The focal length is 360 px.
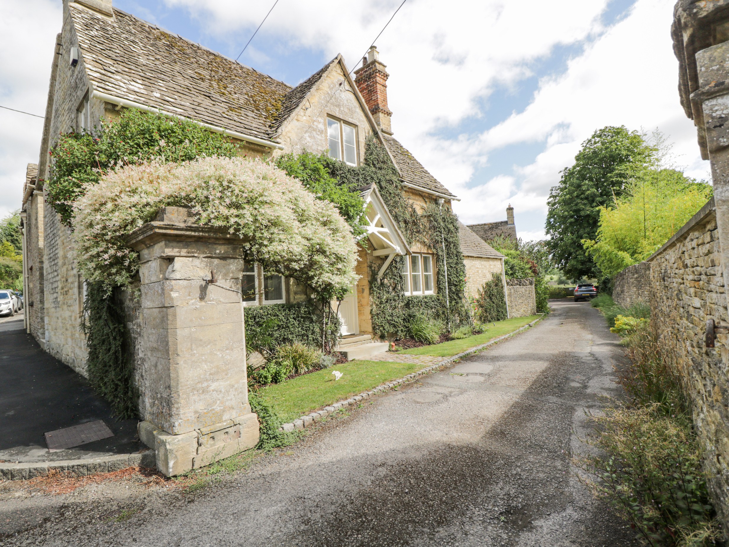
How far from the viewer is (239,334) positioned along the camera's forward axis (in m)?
4.80

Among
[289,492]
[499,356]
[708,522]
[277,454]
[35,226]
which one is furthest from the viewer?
[35,226]

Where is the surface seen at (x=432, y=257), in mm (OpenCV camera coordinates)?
(2752, -668, 14547)

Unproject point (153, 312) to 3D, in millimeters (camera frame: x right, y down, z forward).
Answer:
(-2674, 502, 4539)

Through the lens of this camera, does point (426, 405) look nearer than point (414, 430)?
No

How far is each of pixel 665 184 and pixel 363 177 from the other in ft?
46.4

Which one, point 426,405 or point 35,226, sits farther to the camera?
point 35,226

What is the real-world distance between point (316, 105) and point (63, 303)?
9228mm

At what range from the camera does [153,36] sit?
34.5ft

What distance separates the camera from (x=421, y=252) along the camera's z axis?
13984 millimetres

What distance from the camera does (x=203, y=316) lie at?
14.6 ft

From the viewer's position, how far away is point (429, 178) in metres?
15.5

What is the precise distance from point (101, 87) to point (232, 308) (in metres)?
5.78

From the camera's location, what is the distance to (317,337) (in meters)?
9.55

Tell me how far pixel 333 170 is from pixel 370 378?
6317mm

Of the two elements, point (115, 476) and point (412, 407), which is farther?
point (412, 407)

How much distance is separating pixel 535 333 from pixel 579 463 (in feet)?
36.5

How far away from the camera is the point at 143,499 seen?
3.77m

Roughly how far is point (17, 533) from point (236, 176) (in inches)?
169

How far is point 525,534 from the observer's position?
2.96 m

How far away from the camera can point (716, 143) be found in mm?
2004

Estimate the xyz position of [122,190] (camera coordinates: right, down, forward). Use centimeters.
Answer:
(-319, -110, 472)

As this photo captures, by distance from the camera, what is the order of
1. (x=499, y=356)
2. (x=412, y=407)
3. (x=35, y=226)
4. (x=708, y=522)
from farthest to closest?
(x=35, y=226) > (x=499, y=356) > (x=412, y=407) > (x=708, y=522)
